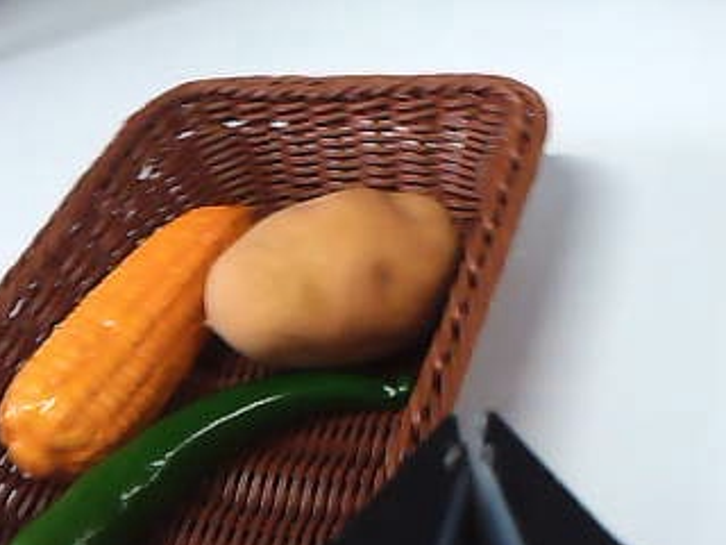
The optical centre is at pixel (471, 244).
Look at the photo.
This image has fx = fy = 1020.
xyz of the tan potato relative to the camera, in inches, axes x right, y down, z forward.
(-1.9, 0.4, 13.7)

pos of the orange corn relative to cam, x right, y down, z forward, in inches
(-5.0, 1.3, 14.5)

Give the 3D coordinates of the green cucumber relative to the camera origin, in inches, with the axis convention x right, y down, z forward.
(-4.1, 3.2, 13.5)

